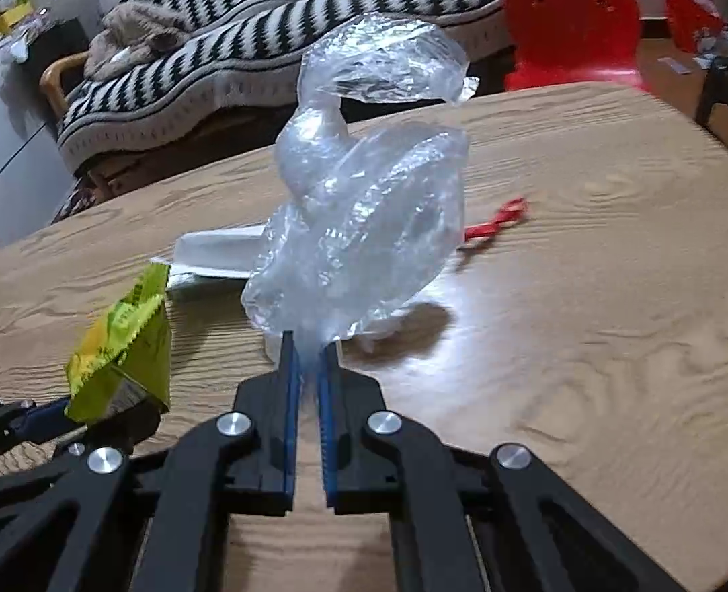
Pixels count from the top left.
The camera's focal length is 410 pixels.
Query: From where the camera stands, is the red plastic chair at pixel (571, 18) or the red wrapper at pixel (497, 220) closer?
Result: Closer: the red wrapper
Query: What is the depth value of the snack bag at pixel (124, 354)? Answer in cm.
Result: 14.3 cm, roughly.
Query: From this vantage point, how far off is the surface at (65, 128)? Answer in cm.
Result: The depth is 92.4 cm.
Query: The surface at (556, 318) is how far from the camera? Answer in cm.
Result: Looks like 25.8 cm.
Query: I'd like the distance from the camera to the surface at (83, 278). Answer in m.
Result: The depth is 0.407 m.
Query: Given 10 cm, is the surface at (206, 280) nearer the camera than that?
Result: No.
